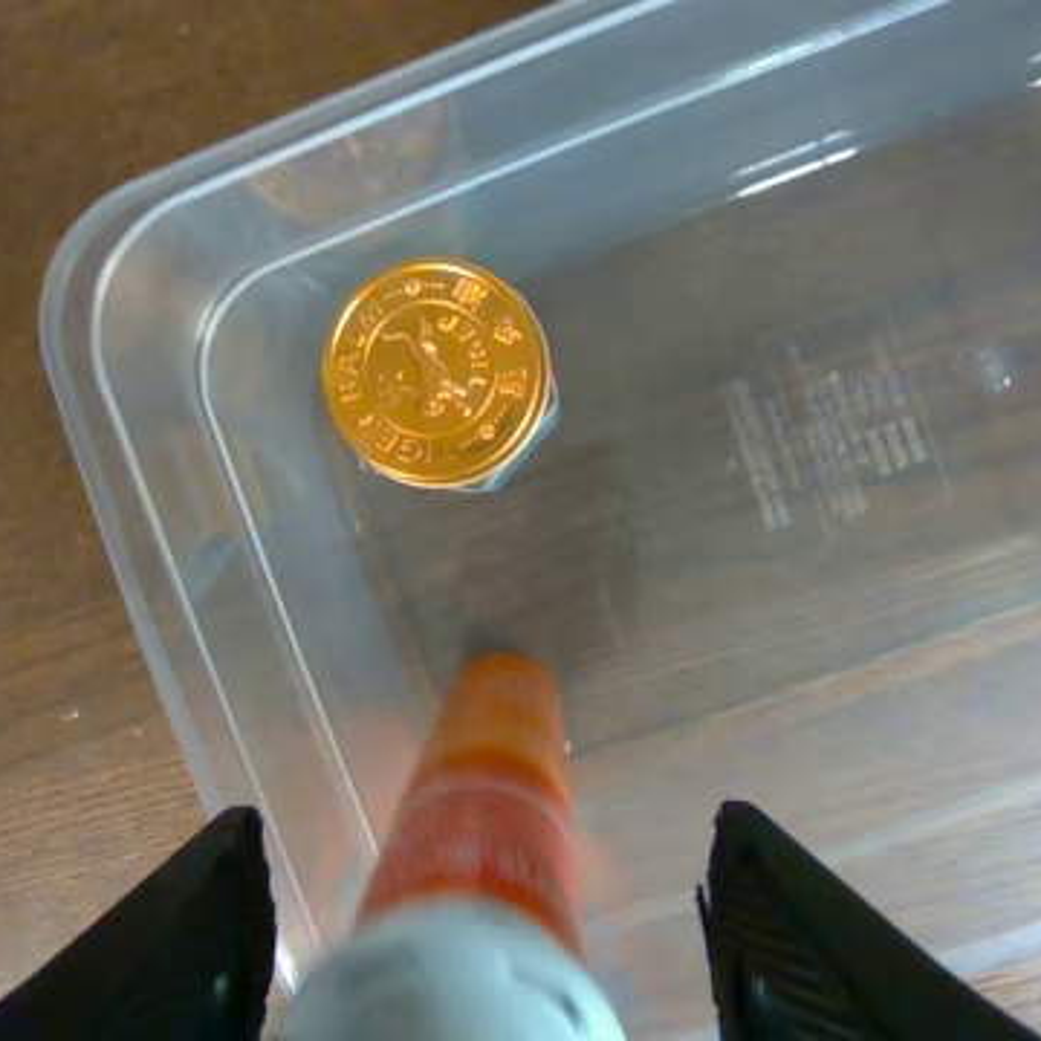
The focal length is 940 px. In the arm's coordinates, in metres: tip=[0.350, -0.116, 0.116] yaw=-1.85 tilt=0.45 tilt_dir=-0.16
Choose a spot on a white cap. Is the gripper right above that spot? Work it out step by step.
White cap: pixel (452, 973)
Where the gripper would land: (488, 854)
Gap right in the picture ≈ -0.002 m
Gap up in the picture ≈ -0.005 m
Picture right, in the arm's axes = (cos(yaw), sin(yaw)) = (cos(-1.85), sin(-1.85)) = (-0.276, -0.961)
Picture up, in the arm's axes = (-sin(yaw), cos(yaw)) = (0.961, -0.276)
Move = gap right × picture right + gap up × picture up = -0.002 × (-0.276, -0.961) + (-0.005) × (0.961, -0.276) = (-0.004, 0.003) m
New position = tip + move = (0.350, -0.116) + (-0.004, 0.003) = (0.346, -0.113) m
Distance to move = √((-0.004)² + 0.003²) = 0.005 m
Lined up (within 0.02 m)? 0.005 < 0.02, so yes
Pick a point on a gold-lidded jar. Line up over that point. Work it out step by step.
Gold-lidded jar: pixel (440, 391)
Where the gripper would land: (488, 854)
Gap right in the picture ≈ -0.013 m
Gap up in the picture ≈ 0.056 m
Picture right, in the arm's axes = (cos(yaw), sin(yaw)) = (cos(-1.85), sin(-1.85)) = (-0.276, -0.961)
Picture up, in the arm's axes = (-sin(yaw), cos(yaw)) = (0.961, -0.276)
Move = gap right × picture right + gap up × picture up = -0.013 × (-0.276, -0.961) + 0.056 × (0.961, -0.276) = (0.057, -0.003) m
New position = tip + move = (0.350, -0.116) + (0.057, -0.003) = (0.407, -0.119) m
Distance to move = √(0.057² + (-0.003)²) = 0.057 m
Lined up before moving (within 0.02 m)? 0.057 ≥ 0.02, so no
